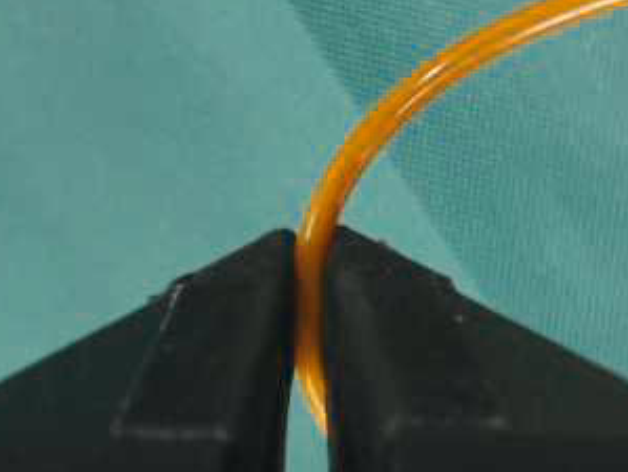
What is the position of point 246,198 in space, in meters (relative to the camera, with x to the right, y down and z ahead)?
(-0.014, -0.008, 0.288)

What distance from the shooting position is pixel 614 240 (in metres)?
0.255

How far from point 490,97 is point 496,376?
0.532 feet

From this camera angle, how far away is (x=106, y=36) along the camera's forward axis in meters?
0.290

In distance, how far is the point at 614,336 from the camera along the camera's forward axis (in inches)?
10.19

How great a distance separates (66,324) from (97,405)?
22.4cm

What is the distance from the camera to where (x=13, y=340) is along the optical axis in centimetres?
31.2

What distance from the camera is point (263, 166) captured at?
0.285 metres

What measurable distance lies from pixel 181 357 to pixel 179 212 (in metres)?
0.194

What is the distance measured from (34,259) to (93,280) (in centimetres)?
1.4

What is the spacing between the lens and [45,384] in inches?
3.74

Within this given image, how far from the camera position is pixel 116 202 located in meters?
0.299

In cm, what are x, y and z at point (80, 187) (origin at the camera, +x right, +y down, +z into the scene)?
(-5.1, -1.1, 30.0)

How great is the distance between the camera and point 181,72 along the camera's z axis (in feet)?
0.943

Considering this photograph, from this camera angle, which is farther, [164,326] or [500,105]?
[500,105]

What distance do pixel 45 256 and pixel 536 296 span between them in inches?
4.39

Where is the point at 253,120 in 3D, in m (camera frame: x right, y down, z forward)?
(-0.013, -0.024, 0.284)

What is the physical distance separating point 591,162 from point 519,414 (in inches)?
6.72

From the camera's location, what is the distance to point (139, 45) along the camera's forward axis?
28.8 centimetres
